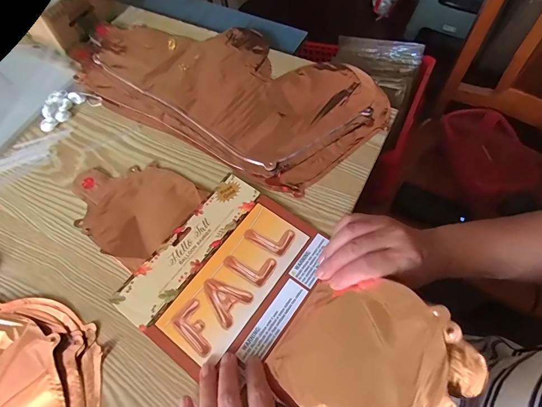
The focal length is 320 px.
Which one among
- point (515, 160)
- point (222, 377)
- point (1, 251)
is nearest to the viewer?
point (222, 377)

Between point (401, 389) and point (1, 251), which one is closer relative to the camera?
point (401, 389)

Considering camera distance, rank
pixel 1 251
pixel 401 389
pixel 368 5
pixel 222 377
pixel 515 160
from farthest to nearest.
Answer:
pixel 368 5 > pixel 515 160 > pixel 1 251 > pixel 222 377 > pixel 401 389

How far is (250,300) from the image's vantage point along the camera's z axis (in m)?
0.332

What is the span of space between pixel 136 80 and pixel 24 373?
39.8 cm

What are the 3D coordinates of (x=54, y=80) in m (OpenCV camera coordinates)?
(-0.340, -0.193, 0.511)

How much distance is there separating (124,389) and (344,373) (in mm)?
204

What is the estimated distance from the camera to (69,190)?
1.362ft

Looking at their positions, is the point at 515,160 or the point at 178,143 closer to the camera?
the point at 178,143

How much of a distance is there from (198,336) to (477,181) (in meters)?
0.693

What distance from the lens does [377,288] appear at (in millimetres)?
284

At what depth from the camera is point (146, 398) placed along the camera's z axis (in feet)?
0.984

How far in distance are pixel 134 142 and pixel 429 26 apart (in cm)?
173.6

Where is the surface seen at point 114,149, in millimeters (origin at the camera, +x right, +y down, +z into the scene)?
(-213, -74, 442)

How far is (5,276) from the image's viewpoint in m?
0.366

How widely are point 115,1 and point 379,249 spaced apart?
0.635m

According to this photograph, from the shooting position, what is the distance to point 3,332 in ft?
1.079

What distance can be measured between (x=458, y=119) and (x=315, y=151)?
61.4 centimetres

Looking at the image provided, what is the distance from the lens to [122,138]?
45.0cm

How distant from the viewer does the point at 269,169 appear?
406mm

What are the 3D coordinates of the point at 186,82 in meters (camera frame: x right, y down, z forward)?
(-0.127, -0.181, 0.485)

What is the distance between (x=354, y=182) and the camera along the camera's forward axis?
1.293 feet

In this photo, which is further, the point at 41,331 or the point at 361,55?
the point at 361,55
